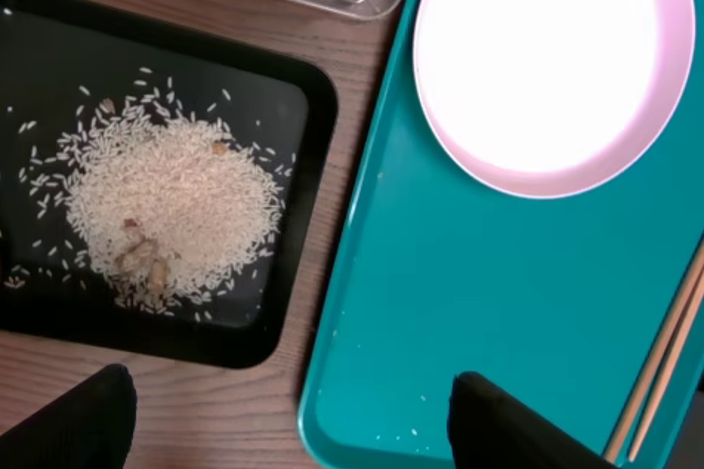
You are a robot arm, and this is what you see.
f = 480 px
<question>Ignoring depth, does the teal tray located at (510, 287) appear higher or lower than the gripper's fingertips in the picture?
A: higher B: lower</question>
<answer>A: higher</answer>
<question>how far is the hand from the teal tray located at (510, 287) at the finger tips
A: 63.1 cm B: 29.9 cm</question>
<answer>B: 29.9 cm</answer>
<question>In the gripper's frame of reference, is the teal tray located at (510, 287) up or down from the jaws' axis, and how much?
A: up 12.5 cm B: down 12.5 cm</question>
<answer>B: down 12.5 cm</answer>
